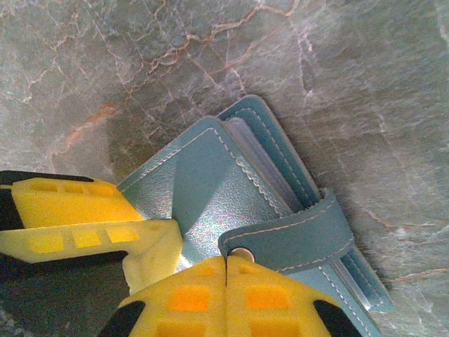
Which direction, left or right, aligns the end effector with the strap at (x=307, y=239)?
From what I can see, right.

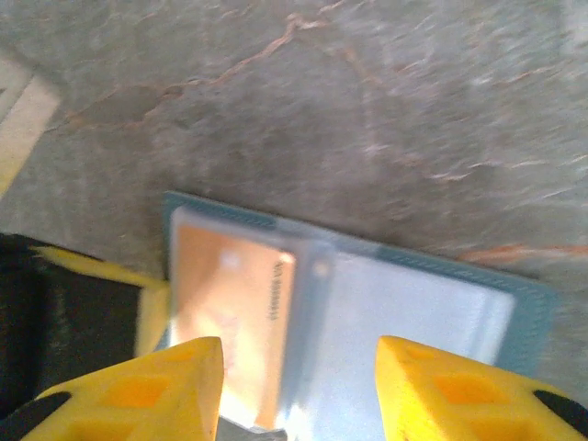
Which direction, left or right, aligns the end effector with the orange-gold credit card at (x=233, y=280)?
From what I can see, left.

